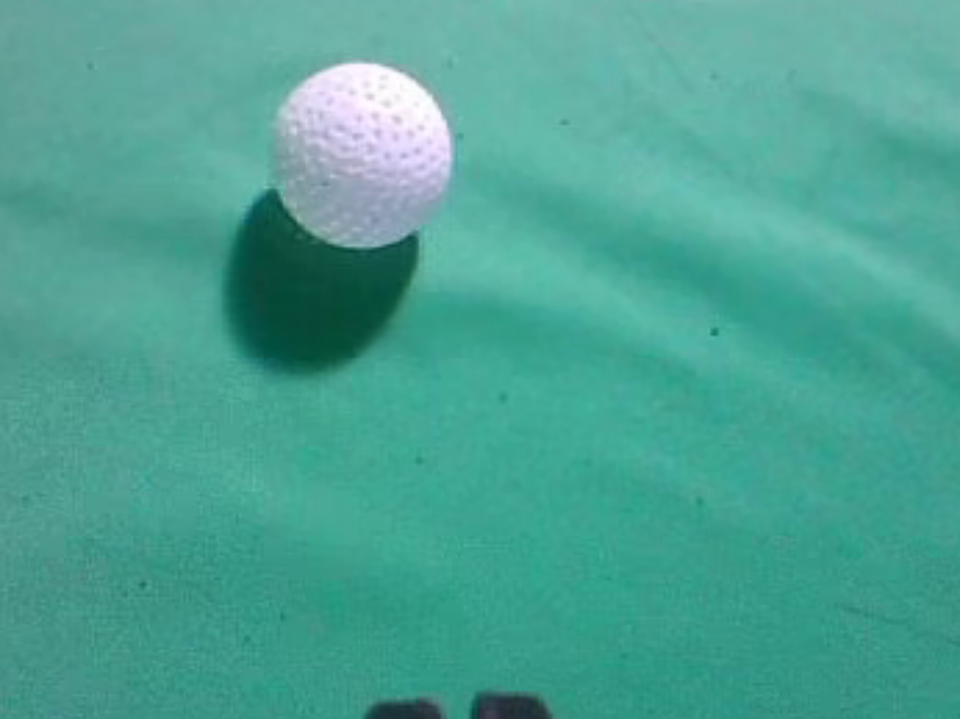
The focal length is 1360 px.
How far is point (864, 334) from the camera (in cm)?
28.8
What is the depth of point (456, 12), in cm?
30.2
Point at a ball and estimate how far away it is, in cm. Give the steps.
Position in the image: (364, 145)
Opposite edges: (363, 65), (363, 248)
Apparent size = 248 - 65 = 183 px
Physical size ≈ 3.5 cm
Depth = focal length * physical size / apparent size = 1360 * 3.5 / 183 = 26.0 cm
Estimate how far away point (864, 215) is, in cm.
29.5
